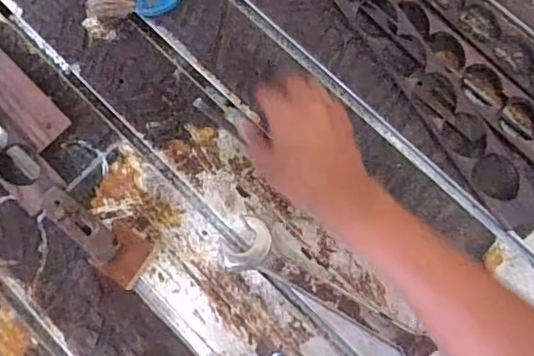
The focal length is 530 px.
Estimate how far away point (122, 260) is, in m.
0.521
